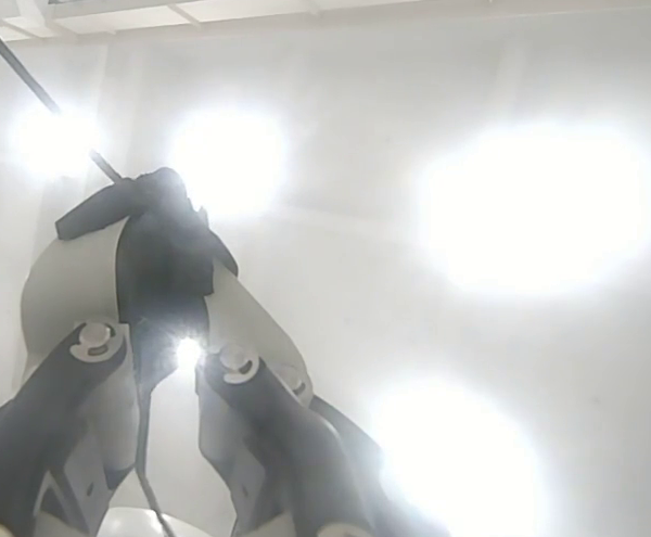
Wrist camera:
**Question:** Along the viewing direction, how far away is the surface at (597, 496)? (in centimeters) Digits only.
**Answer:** 460.0

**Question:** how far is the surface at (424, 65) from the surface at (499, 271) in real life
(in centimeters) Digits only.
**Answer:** 163.2

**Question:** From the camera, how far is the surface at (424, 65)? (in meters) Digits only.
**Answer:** 3.802

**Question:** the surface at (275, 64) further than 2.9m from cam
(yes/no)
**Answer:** Yes.

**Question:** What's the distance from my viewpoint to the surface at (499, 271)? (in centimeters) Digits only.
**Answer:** 421.2

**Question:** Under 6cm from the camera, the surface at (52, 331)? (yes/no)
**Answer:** No.

